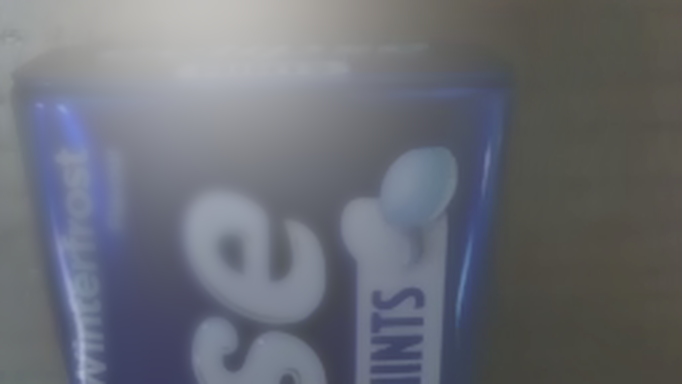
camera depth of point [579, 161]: 92 mm.
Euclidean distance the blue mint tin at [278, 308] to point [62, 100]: 22 mm.
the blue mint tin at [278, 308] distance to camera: 67 mm.
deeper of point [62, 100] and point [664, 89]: Point [664, 89].
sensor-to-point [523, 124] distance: 91 mm.
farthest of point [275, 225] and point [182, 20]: Point [182, 20].
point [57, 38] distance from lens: 86 mm.
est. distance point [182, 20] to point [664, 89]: 49 mm.
